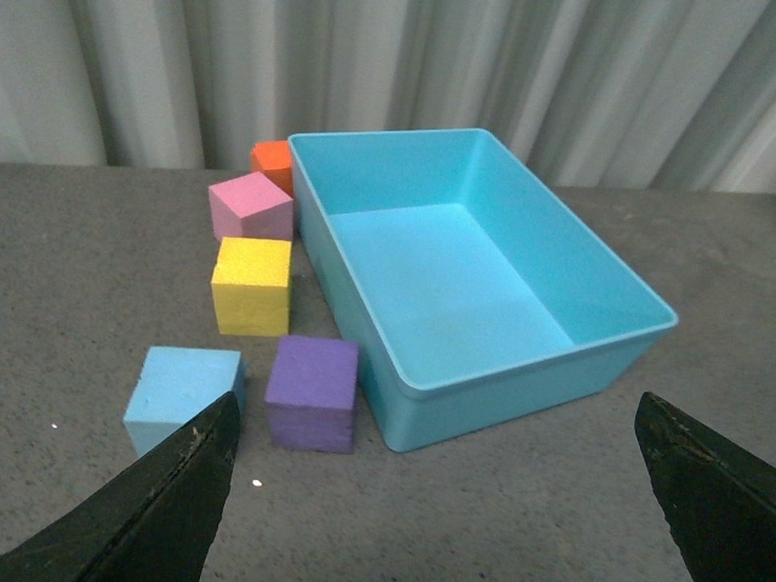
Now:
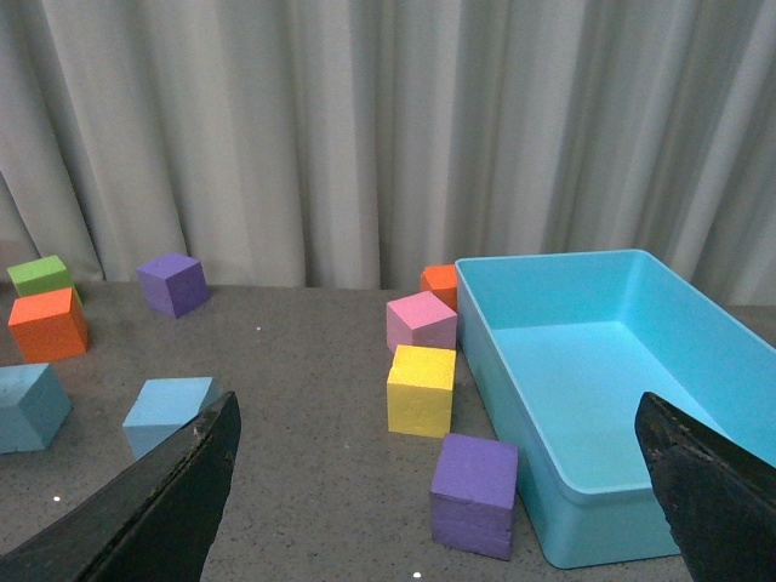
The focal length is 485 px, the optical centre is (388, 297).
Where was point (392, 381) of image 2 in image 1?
[217, 280]
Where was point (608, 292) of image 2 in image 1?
[449, 173]
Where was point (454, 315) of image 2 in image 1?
[289, 200]
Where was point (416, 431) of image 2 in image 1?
[251, 331]
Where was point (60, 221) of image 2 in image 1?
out of view
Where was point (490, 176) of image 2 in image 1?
[327, 34]
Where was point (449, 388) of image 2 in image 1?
[284, 285]
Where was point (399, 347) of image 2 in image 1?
[225, 240]
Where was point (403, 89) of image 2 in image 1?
out of view
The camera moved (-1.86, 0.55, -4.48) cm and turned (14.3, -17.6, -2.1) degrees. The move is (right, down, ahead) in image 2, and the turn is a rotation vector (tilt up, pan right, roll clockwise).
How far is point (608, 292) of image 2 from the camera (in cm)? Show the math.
In image 1: (449, 173)
Lens distortion: small
With the camera's turn undone = (449, 173) rotated by (-14.3, 17.6, 2.1) degrees = (610, 297)
Shift in y = 297 − 292 = 5 px, too small to triangulate
Depth ≈ 61.2 cm
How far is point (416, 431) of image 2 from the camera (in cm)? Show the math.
In image 1: (251, 331)
Lens distortion: small
With the camera's turn undone = (251, 331) rotated by (-14.3, 17.6, 2.1) degrees = (398, 452)
Shift in y = 452 − 431 = 21 px
Pixels from centre = 452 − 297 = 155 px
Depth = (focal length × move down − pixels from centre × move ahead) ÷ shift = (485 × 0.55 − 155 × (-4.48)) ÷ 21 = (266.75 − (-694.4)) ÷ 21 = 961.15 ÷ 21 = 45.8 cm
